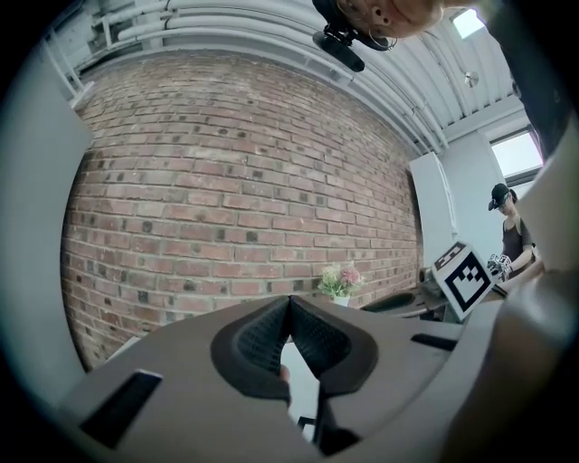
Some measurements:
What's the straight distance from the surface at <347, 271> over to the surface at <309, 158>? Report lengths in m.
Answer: Somewhere around 0.536 meters.
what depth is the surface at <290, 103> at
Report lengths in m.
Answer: About 0.642 meters from the camera.
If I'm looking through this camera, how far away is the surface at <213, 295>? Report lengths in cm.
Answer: 40.0 centimeters or so.
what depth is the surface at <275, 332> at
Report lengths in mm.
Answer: 78 millimeters or so.
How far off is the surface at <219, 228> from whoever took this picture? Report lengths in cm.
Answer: 43.7 centimeters, roughly.
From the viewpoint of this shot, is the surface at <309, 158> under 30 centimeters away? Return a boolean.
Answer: false
